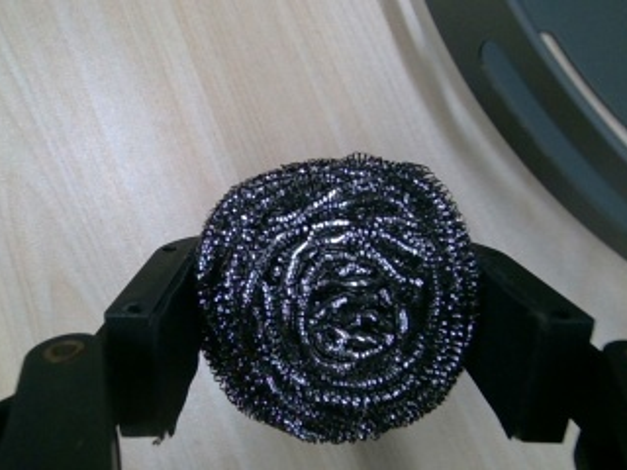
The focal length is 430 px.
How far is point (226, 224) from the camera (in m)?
0.07
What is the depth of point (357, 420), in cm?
6.8
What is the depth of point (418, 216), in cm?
6.6
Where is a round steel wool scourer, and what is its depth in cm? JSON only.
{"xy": [337, 273], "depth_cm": 6.4}
